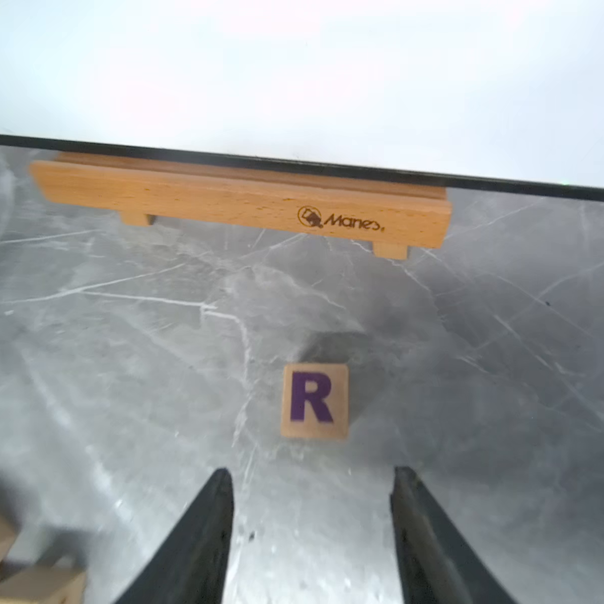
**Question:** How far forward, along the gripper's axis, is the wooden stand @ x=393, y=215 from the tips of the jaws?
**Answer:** Approximately 7.3cm.

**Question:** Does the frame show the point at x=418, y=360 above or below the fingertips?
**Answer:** In the frame, the point at x=418, y=360 is above the fingertips.

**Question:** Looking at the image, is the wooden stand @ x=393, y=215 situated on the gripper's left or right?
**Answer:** Right, as far as I can tell.

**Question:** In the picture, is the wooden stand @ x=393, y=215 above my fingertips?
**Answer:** Yes.

